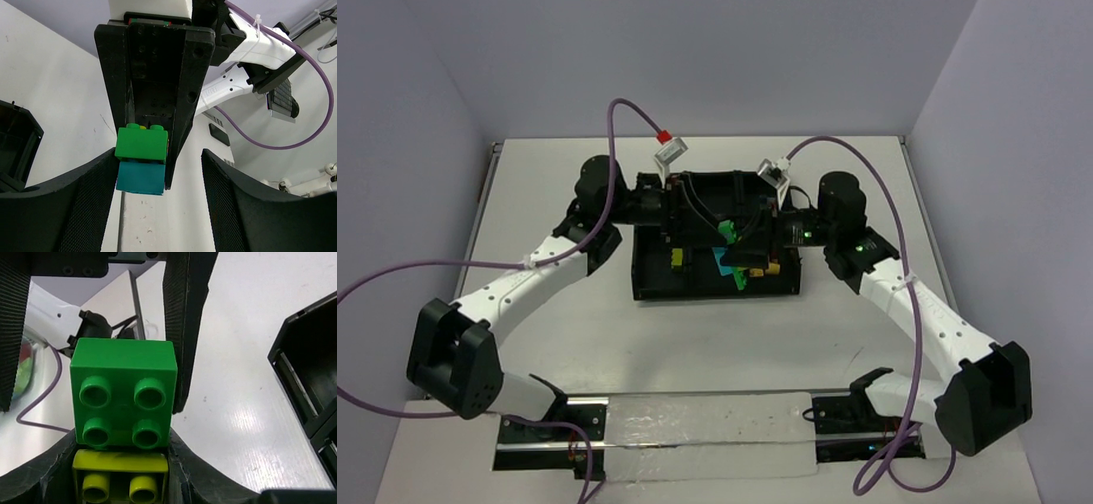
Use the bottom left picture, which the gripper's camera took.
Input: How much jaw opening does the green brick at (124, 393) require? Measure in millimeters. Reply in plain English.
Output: It's about 32 millimeters across.
